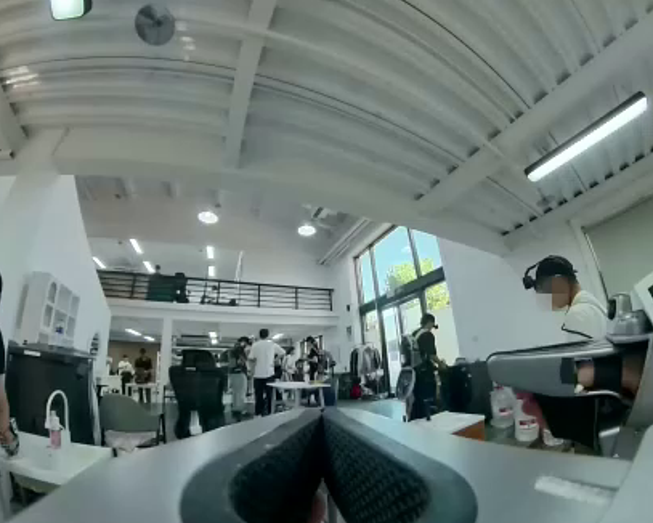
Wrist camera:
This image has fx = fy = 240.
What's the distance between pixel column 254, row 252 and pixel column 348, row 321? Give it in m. 3.75
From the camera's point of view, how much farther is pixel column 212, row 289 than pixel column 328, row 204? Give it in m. 4.85
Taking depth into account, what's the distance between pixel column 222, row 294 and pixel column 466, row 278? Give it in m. 6.56
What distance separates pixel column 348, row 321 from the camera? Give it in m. 7.22
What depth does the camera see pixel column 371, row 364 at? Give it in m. 5.60
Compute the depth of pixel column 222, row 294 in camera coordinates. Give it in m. 7.10
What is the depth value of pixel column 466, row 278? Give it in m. 3.84
